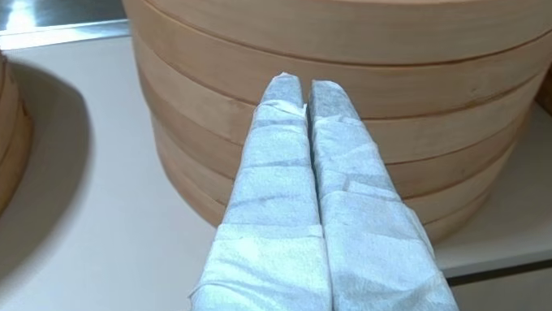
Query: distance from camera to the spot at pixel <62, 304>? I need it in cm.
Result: The depth is 31 centimetres.
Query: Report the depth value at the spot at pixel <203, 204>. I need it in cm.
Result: I'd estimate 34 centimetres.
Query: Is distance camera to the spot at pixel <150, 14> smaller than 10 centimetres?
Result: no
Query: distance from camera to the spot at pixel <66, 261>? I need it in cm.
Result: I'd estimate 33 centimetres.
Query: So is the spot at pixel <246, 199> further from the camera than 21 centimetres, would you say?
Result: no
